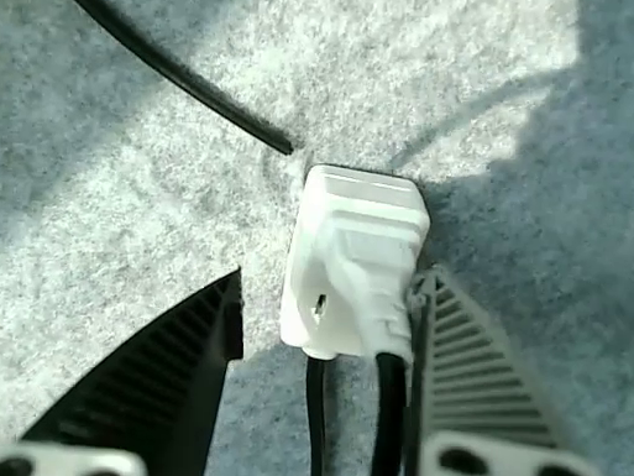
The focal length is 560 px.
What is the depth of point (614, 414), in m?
0.19
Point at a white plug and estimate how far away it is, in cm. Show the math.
Pixel: (362, 224)
Edges: (343, 354), (368, 171)
Span in the image = √((368 − 343)² + (354 − 171)²) = 185 px
Actual span ≈ 4.7 cm
Depth = focal length × actual span ÷ span in the image = 560 × 4.7 ÷ 185 = 14.2 cm
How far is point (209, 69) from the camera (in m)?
0.13
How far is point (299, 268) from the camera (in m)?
0.14
